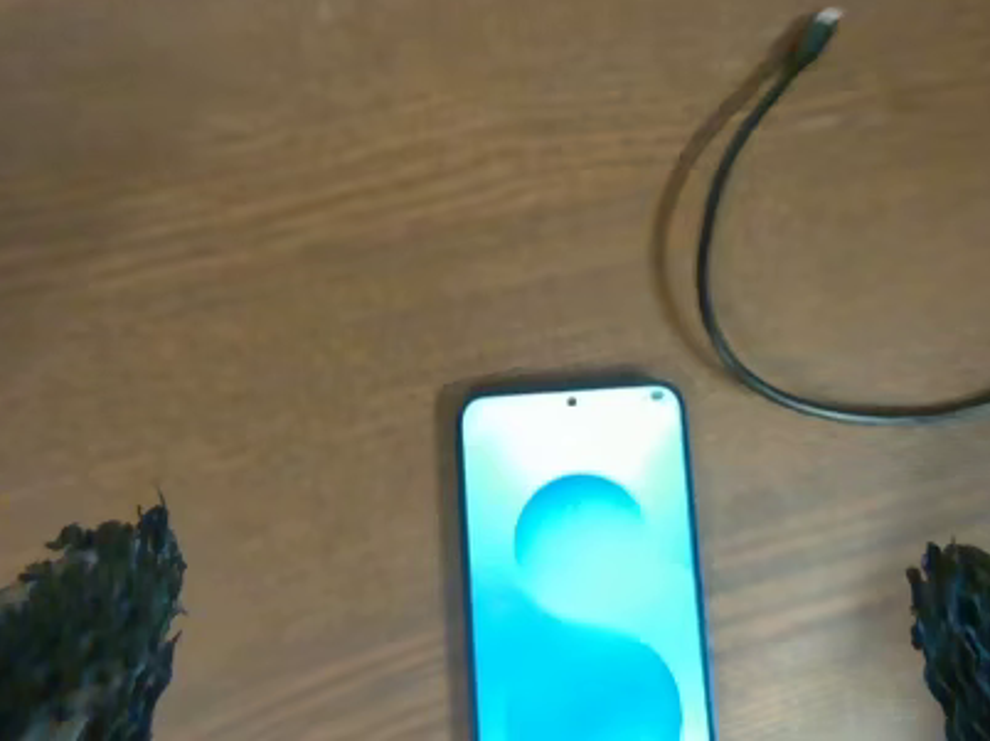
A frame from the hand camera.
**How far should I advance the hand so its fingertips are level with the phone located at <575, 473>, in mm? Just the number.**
140

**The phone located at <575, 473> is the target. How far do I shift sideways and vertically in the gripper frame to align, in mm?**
4 right and 95 down

